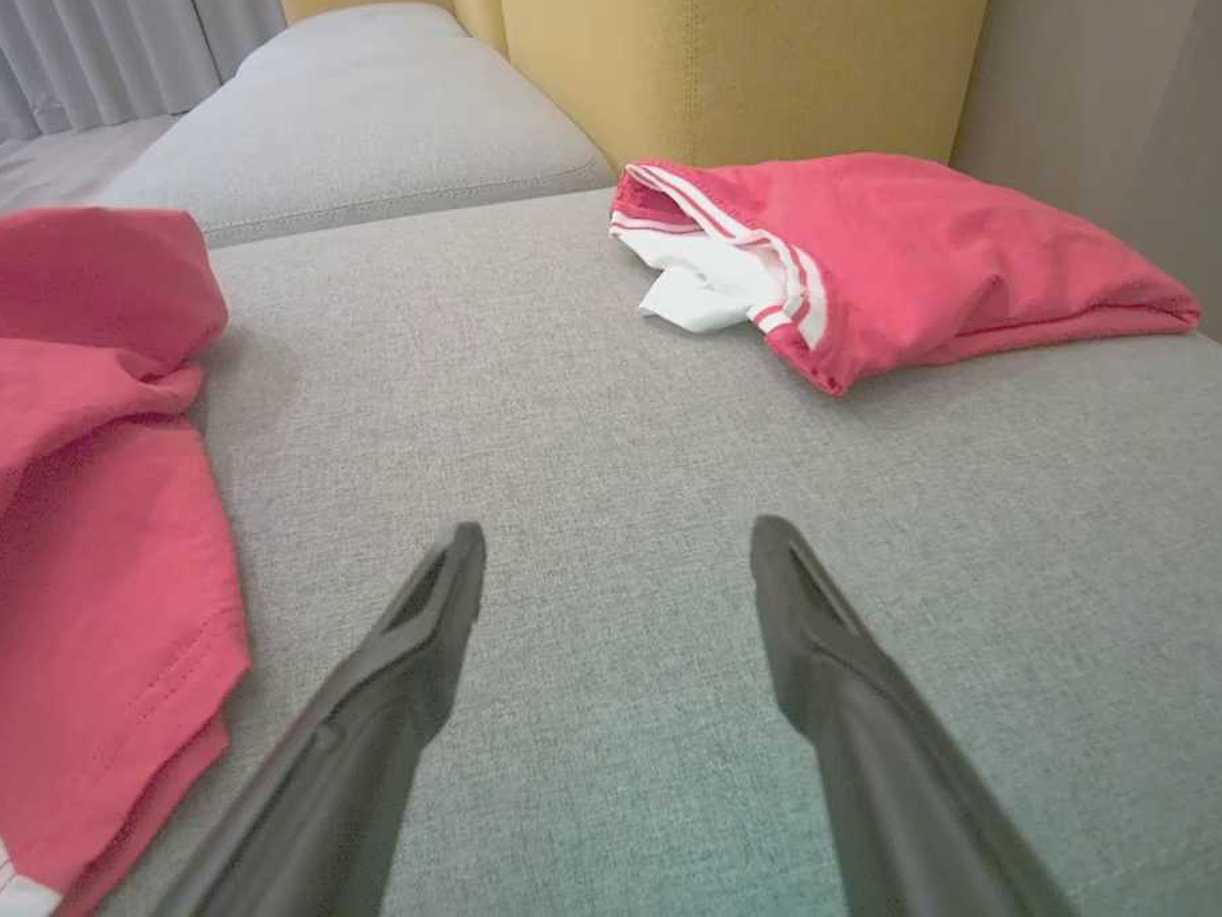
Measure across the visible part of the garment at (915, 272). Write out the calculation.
True size ≈ 21.8 cm
Endpoints: (657, 279), (1152, 266)
Apparent size = √((1152 - 657)² + (279 - 266)²) = 495 px
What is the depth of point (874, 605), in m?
0.182
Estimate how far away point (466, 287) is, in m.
0.314
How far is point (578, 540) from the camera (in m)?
0.198
